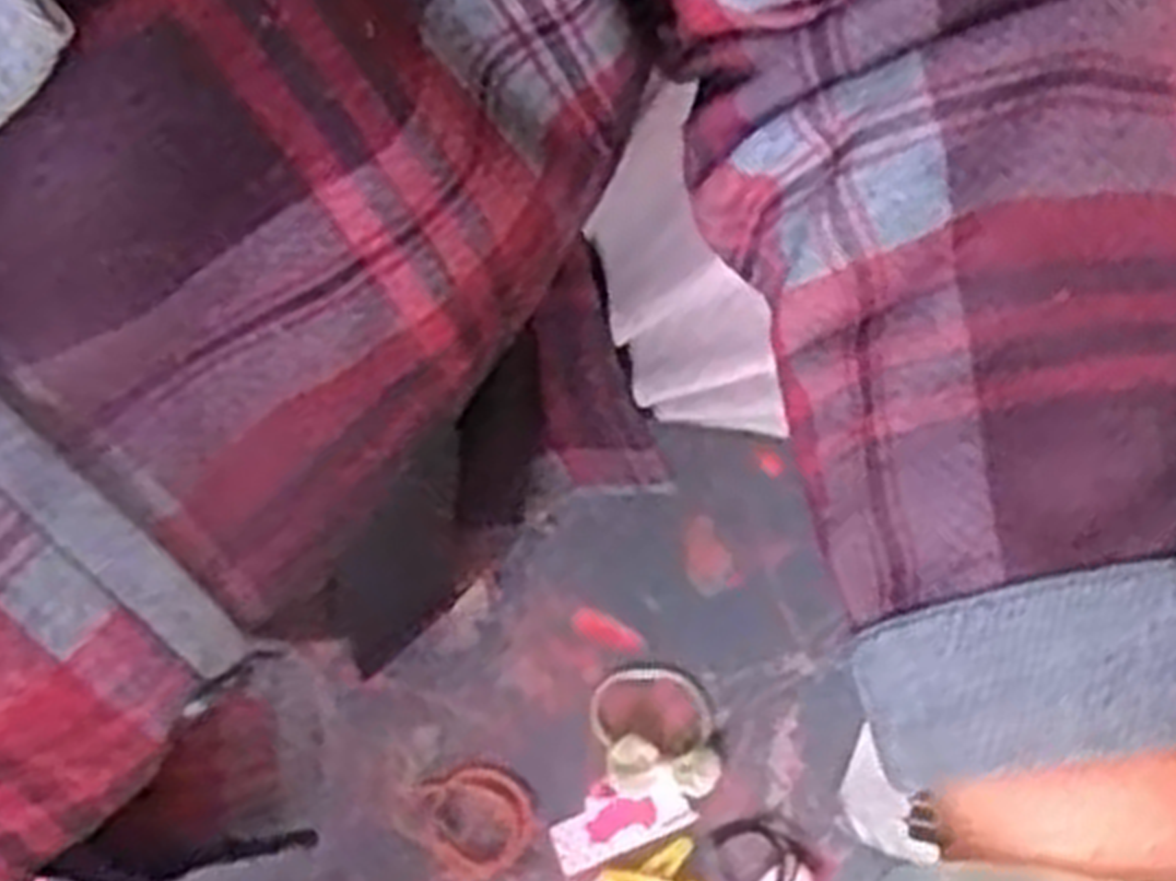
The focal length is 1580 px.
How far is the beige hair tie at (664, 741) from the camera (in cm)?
76.2
